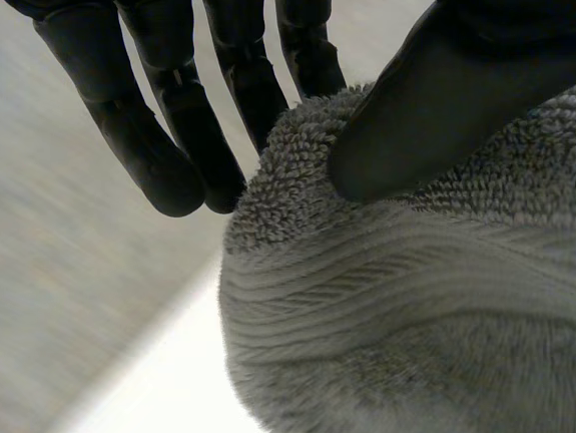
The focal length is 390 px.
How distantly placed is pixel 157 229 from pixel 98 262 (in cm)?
8.7

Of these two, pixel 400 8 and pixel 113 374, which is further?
pixel 400 8

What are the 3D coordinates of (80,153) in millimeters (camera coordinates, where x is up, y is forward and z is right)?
(80, 501, -266)

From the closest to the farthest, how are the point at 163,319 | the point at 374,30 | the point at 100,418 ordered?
the point at 100,418 → the point at 163,319 → the point at 374,30

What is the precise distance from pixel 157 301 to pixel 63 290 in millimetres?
120

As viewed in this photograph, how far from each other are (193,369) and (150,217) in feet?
0.761

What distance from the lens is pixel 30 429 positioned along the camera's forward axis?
506mm

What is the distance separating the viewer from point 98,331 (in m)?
0.529

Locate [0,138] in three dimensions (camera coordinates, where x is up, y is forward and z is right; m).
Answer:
(0.093, 0.463, -0.342)

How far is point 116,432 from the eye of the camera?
1.311 feet

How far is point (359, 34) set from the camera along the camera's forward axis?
0.660m

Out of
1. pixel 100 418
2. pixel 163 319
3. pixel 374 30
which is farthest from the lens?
pixel 374 30

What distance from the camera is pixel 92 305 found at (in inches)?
20.59

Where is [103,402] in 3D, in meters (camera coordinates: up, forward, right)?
(-0.224, 0.470, -0.222)

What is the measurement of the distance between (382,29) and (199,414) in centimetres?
64.7

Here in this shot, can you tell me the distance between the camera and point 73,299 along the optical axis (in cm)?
51.2

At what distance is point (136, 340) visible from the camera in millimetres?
538

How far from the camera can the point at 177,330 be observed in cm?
48.2

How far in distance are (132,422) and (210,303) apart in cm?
14.9

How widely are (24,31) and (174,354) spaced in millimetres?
421

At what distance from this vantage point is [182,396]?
0.380 metres

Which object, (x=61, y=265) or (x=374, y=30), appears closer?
(x=61, y=265)
